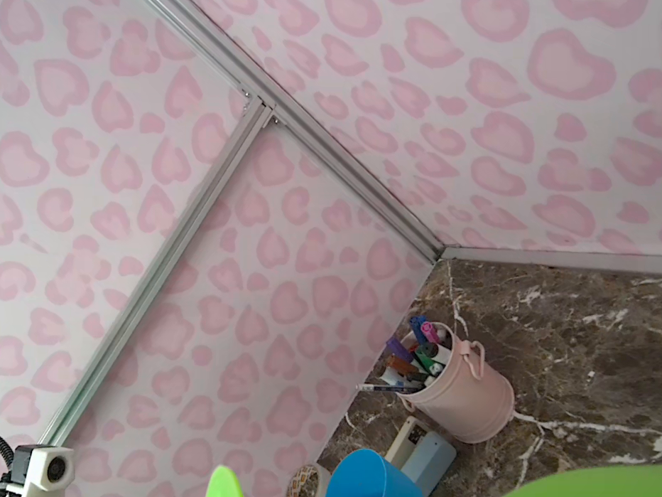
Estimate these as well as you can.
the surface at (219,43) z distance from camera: 72.7 centimeters
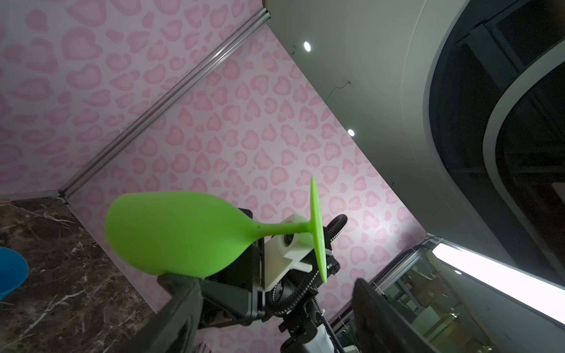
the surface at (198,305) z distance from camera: 8.9 centimeters
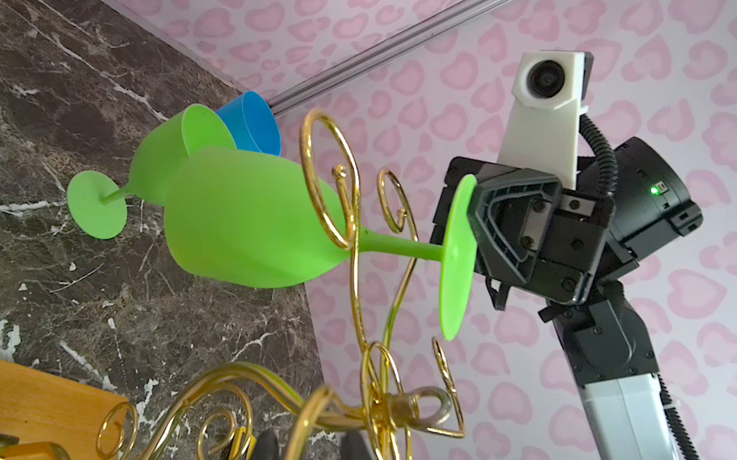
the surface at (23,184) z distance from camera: 35.8 centimeters
